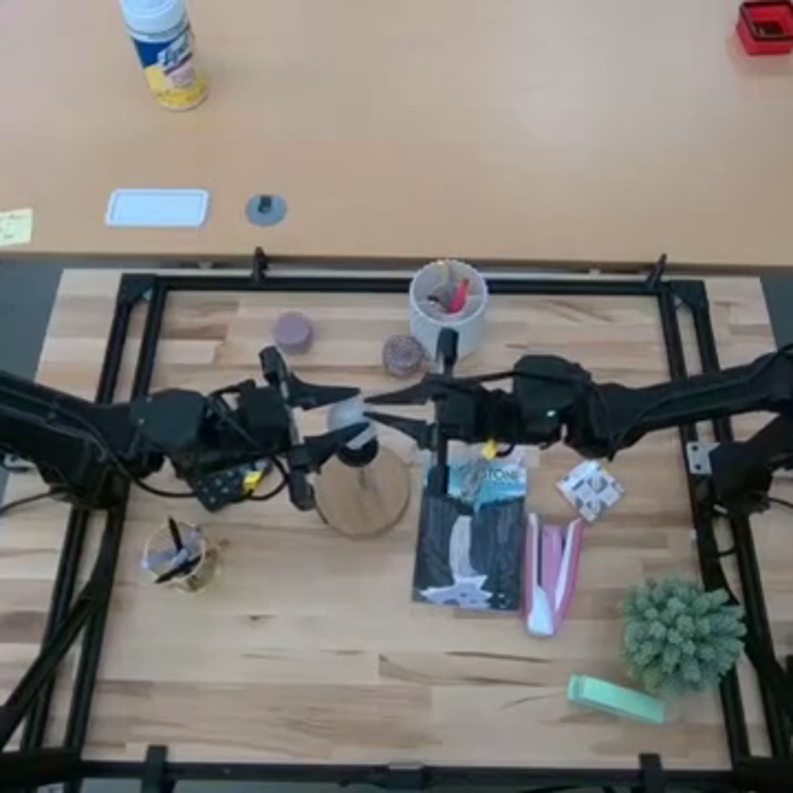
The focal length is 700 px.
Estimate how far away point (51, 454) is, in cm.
88.0
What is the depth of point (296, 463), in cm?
74.3
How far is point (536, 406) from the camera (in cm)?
68.3
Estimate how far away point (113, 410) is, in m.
0.76
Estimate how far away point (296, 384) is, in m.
0.77
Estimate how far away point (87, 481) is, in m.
0.91
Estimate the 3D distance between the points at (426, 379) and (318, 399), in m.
0.13
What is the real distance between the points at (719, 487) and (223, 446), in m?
0.64
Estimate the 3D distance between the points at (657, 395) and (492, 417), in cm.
17.2
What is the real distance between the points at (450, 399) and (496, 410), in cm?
7.2
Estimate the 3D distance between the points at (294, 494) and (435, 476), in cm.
14.7
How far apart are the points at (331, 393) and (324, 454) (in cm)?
6.9
